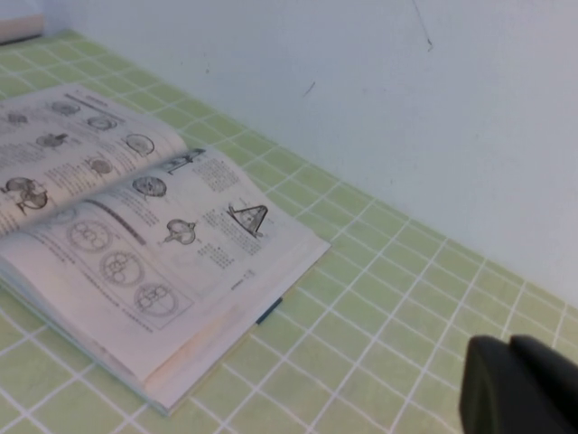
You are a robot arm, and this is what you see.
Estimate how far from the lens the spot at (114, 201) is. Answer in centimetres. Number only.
47.2
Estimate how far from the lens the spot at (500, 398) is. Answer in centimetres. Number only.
9.0
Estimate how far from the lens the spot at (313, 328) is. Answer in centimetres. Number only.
47.2
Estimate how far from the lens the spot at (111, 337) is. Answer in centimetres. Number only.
38.3
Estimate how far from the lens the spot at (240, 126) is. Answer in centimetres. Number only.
72.6
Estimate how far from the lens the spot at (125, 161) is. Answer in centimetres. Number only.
54.4
